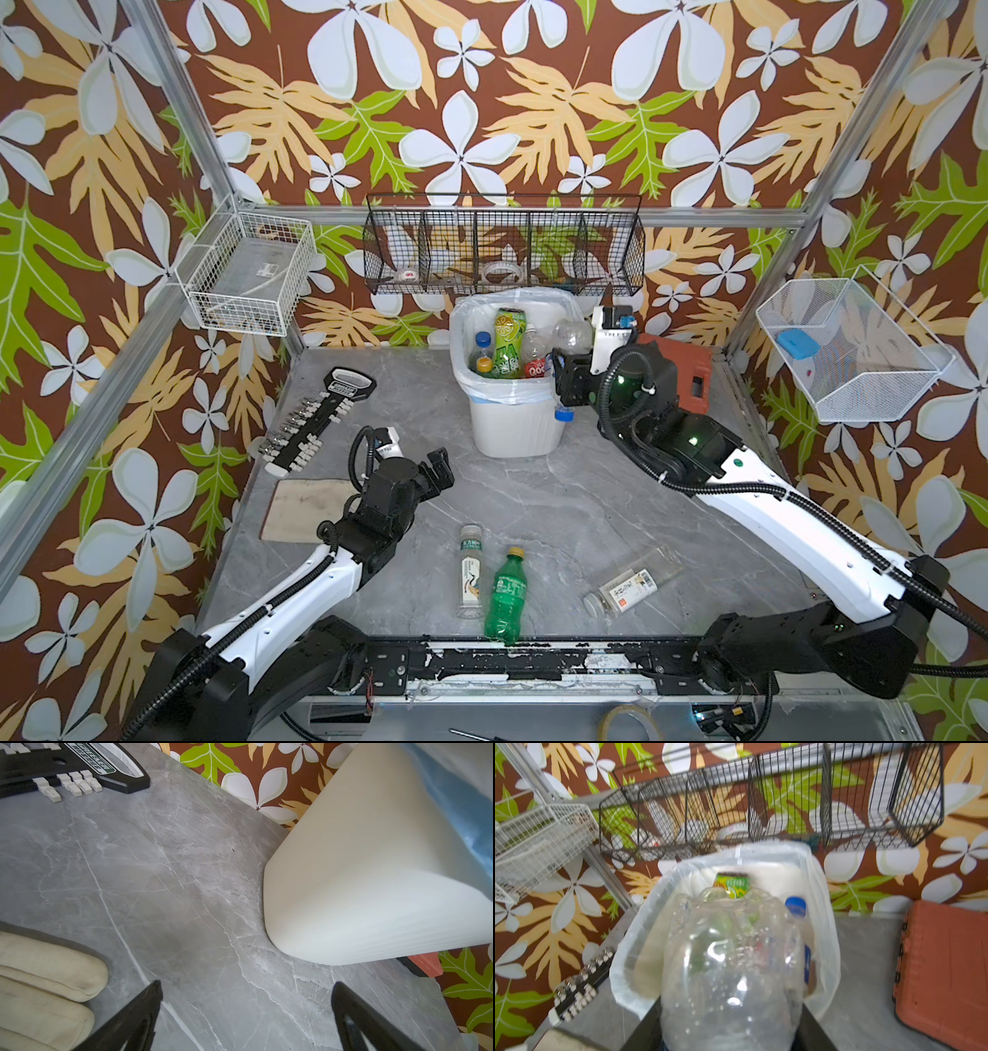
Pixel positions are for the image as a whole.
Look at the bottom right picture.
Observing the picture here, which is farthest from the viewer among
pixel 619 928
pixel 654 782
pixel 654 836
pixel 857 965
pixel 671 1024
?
pixel 619 928

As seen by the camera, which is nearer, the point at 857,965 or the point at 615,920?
the point at 857,965

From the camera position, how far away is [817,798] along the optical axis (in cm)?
41.9

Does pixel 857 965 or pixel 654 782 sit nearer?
pixel 654 782

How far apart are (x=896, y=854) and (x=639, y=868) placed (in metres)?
0.728

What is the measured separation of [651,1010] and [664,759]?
0.482 metres

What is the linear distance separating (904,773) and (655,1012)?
19.22 inches

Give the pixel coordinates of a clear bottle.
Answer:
[731,950]

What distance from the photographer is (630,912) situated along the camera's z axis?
2.517 ft

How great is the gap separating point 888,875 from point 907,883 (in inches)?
1.97

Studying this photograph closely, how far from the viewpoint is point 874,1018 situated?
1.346 feet

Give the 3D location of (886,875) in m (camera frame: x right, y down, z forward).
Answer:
(0.341, -0.048, 0.505)

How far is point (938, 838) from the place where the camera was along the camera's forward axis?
0.428 meters

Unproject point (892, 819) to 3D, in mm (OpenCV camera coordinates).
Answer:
(279, -134, 392)

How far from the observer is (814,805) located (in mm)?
429

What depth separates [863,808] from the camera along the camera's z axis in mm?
415

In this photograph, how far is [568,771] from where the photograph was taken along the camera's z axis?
472mm

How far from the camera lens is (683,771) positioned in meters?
0.391
